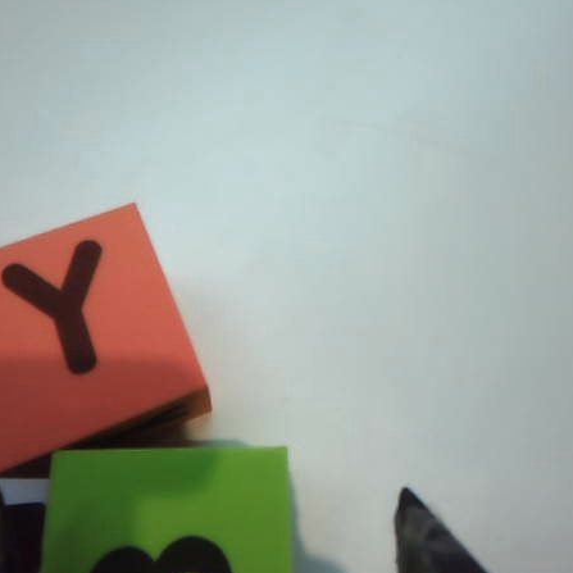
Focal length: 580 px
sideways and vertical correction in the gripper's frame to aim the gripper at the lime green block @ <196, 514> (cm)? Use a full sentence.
To center the lime green block @ <196, 514> on the tool axis, the gripper moves 0.3cm to the left and 2.3cm down.
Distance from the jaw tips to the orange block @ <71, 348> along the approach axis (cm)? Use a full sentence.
Ignoring sideways offset, the orange block @ <71, 348> is ahead of the fingertips along the approach axis by 4.2cm.
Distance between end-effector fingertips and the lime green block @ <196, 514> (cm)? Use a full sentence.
Distance from the claw tips to the lime green block @ <196, 514> is estimated at 2.9cm.
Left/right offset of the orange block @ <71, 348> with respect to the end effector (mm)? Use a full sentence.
Seen from the wrist camera, the orange block @ <71, 348> is offset from the fingertips by 33mm to the left.
